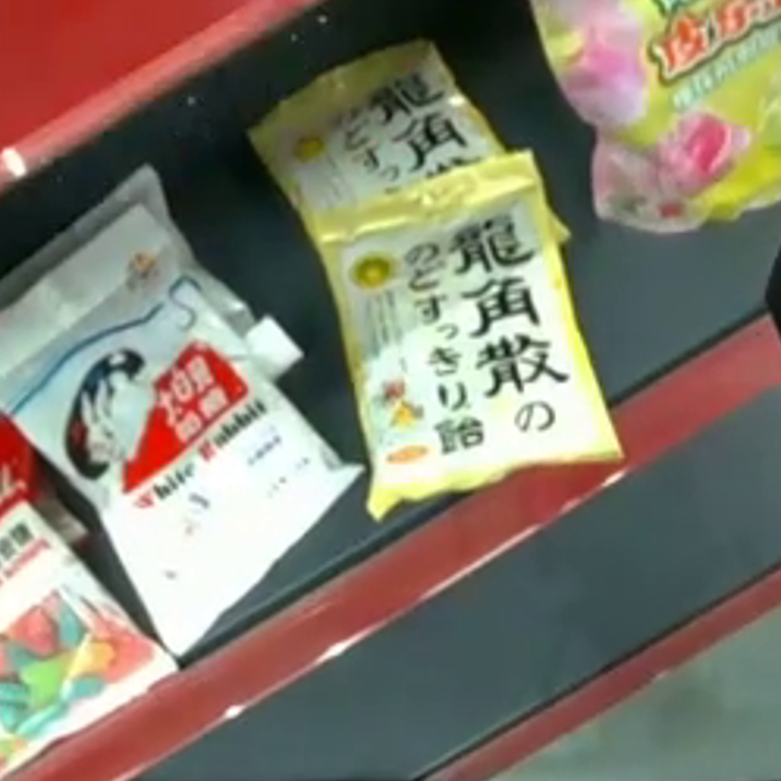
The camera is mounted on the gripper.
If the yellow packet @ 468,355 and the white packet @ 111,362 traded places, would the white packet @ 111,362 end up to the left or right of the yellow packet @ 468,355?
right
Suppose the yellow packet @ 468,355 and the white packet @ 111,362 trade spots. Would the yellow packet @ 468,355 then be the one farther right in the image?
no
